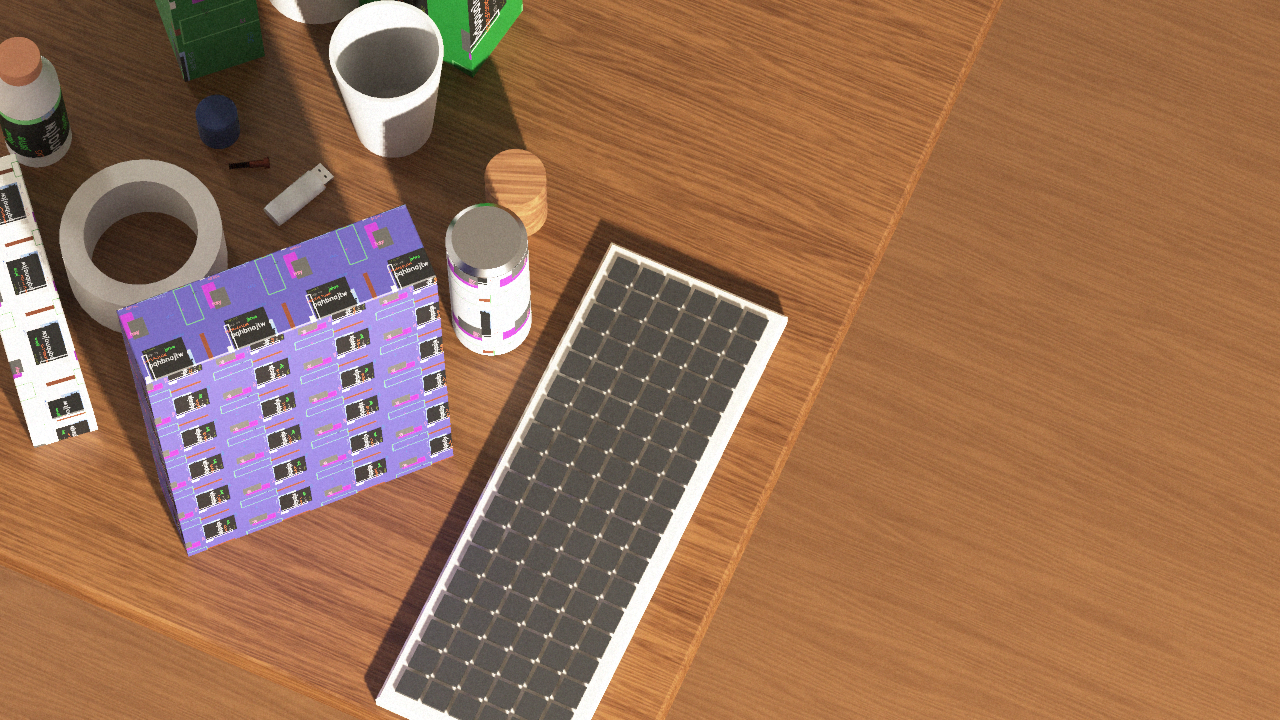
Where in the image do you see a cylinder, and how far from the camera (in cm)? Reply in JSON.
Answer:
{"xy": [217, 121], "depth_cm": 311.1}

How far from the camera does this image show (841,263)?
3.101 m

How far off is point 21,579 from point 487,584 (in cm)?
103.4

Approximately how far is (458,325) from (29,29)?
0.383 metres

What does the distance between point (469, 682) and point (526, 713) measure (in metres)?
0.042

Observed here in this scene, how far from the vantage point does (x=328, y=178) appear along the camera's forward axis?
122.78 inches

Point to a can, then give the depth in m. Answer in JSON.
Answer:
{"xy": [489, 279], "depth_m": 2.957}

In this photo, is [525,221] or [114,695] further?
[114,695]

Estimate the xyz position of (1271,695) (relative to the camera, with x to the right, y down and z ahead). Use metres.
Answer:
(0.534, 0.284, 3.891)

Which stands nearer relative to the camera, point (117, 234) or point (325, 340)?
point (325, 340)

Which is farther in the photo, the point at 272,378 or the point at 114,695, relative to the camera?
the point at 114,695

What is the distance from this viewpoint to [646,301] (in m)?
3.071

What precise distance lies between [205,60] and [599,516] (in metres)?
0.427

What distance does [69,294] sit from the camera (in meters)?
3.091

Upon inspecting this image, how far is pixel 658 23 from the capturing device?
3.173 m

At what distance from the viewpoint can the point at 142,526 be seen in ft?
9.925

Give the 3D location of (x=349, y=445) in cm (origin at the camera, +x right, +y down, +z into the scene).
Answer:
(-18.7, 5.5, 295.8)

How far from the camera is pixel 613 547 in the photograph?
3.001m

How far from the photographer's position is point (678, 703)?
3.888m
